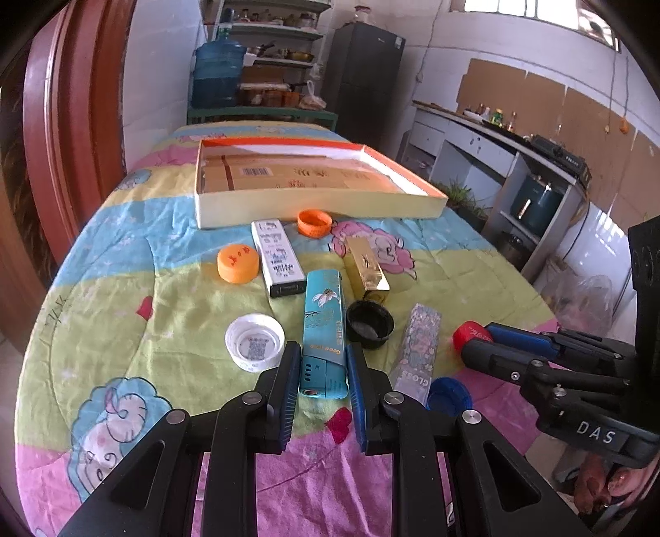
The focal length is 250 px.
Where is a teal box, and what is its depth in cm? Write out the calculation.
Position in the image: (324, 358)
Edge pixels: (303, 334), (344, 334)
Apparent size = 344 - 303 = 41 px
Actual size ≈ 2.1 cm
Depth = focal length * actual size / apparent size = 250 * 2.1 / 41 = 12.8 cm
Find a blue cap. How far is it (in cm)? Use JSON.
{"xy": [450, 397], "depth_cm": 12.3}
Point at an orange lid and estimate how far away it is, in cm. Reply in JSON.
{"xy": [237, 260], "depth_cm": 16.3}
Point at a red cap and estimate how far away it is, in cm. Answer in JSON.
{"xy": [470, 329], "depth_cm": 14.2}
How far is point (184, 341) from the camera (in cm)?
12.2
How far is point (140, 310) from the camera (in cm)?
12.7
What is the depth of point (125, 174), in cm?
28.1
